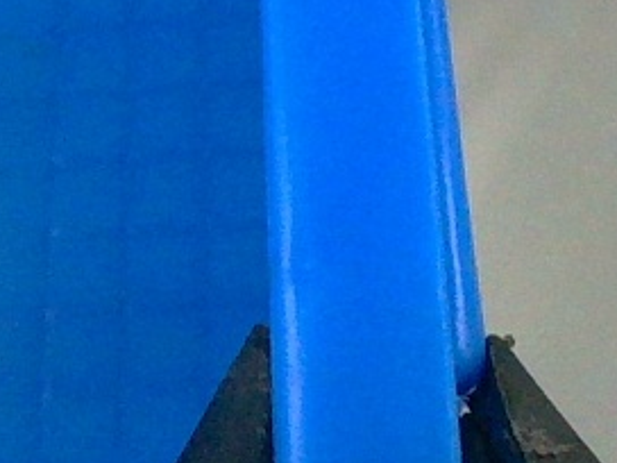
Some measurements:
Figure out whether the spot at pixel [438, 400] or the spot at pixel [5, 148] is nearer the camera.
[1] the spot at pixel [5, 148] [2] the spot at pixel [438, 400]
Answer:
2
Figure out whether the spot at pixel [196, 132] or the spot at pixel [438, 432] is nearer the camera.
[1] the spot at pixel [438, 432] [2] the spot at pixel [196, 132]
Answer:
1
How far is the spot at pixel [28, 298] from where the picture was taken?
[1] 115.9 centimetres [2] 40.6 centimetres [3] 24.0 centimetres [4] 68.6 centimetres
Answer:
3
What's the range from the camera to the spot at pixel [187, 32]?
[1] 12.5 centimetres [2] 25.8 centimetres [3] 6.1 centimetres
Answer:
2
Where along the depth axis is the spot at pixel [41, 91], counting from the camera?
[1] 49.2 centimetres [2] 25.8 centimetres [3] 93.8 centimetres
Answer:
2
